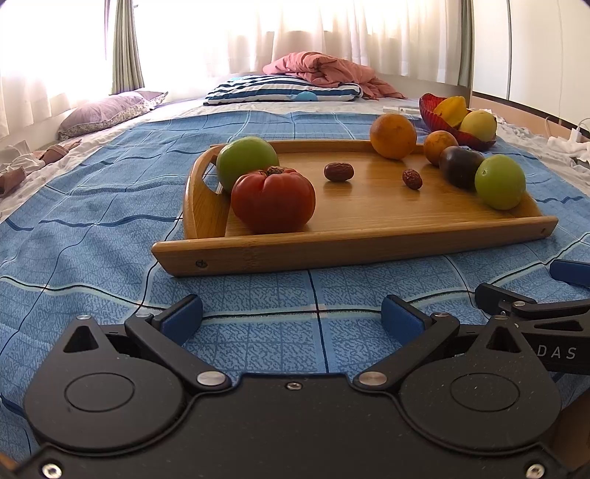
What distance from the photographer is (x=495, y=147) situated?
50.0 centimetres

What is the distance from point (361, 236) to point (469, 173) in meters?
0.196

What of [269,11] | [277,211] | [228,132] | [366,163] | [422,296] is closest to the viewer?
[422,296]

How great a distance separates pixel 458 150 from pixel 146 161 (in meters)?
0.448

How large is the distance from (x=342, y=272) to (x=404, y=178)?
0.522ft

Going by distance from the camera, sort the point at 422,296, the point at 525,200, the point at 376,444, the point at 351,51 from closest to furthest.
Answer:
the point at 376,444
the point at 422,296
the point at 525,200
the point at 351,51

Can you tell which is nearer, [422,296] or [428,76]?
[422,296]

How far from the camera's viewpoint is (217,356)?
0.390ft

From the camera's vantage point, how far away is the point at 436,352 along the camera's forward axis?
70mm

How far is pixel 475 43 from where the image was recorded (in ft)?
3.788

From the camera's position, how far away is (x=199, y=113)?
89.7cm

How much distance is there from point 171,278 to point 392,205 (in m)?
0.197

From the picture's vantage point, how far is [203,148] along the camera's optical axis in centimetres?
42.1

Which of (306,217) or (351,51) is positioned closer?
(306,217)

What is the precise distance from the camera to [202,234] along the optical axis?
17.7 cm

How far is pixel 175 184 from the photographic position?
297 millimetres

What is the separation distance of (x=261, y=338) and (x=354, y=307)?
54 millimetres

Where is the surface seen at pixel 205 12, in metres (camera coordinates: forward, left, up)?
(1.206, 0.540, 1.333)

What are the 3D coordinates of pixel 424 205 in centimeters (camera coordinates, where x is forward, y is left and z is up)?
(24.7, -12.7, 2.7)

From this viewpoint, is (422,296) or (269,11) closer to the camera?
(422,296)

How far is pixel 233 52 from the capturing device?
1.388 m

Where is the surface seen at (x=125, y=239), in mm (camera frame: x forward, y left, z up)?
(209, 148, -6)
